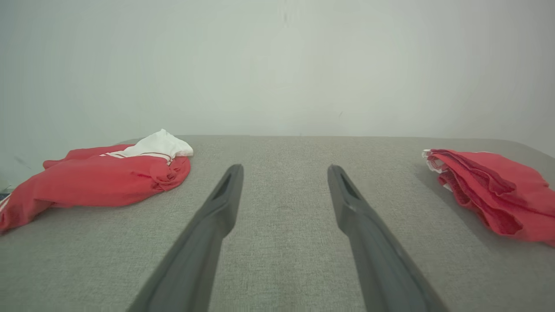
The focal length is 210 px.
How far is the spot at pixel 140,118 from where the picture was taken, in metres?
0.607
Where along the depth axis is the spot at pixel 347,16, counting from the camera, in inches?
20.4
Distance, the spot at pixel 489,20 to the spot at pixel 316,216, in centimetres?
76.6
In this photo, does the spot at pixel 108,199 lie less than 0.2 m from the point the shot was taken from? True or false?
false
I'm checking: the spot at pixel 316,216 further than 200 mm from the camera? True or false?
true
